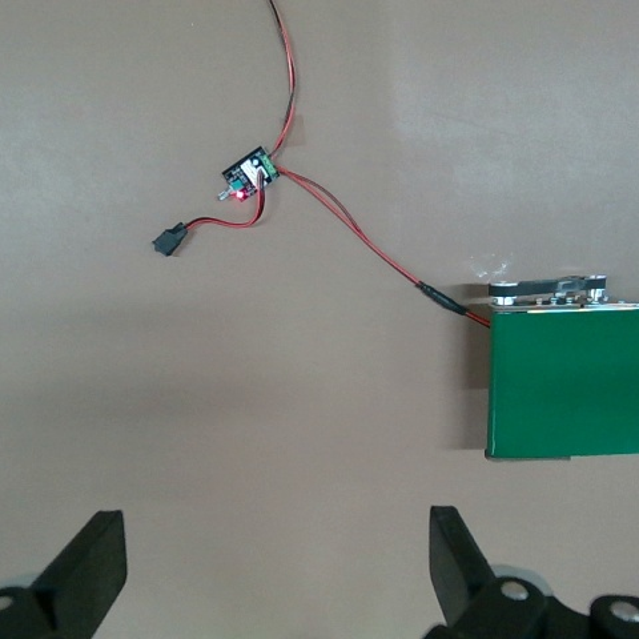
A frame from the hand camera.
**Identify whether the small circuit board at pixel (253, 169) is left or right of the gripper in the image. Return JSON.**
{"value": "left"}

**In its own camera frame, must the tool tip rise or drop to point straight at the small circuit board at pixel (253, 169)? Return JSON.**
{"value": "up"}

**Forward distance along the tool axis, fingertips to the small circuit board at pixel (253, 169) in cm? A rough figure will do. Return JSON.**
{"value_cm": 37}

